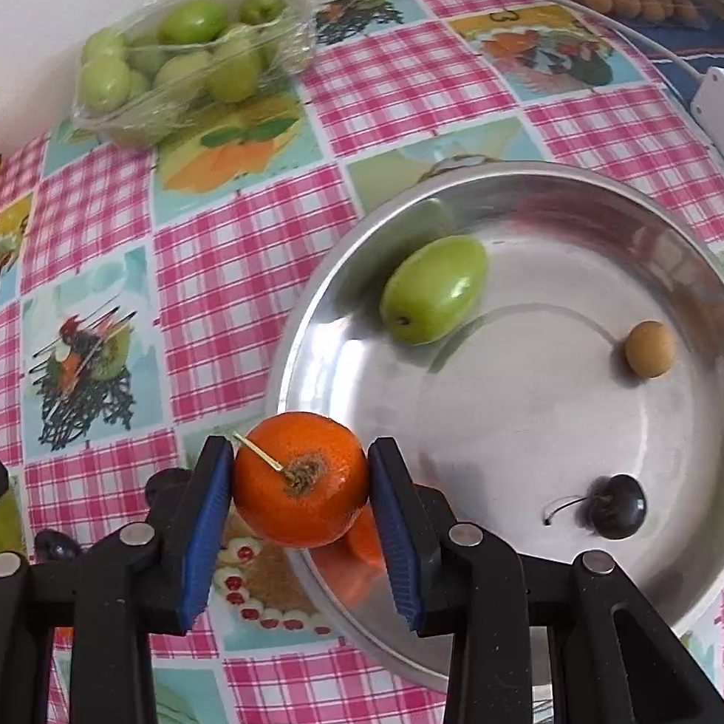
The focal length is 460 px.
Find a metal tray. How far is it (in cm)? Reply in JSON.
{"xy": [510, 414], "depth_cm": 18.5}
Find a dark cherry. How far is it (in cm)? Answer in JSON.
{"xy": [617, 510], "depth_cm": 13.9}
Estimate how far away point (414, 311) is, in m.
0.185
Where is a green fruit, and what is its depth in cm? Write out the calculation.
Pixel: (432, 290)
Edges: (406, 259), (463, 316)
Size in the image = √((463 - 406)² + (316 - 259)²) = 81 px
Physical size ≈ 3.5 cm
Distance from the camera = focal length · physical size / size in the image = 460 · 3.5 / 81 = 19.9 cm
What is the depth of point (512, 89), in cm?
24.0
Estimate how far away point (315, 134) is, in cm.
26.7
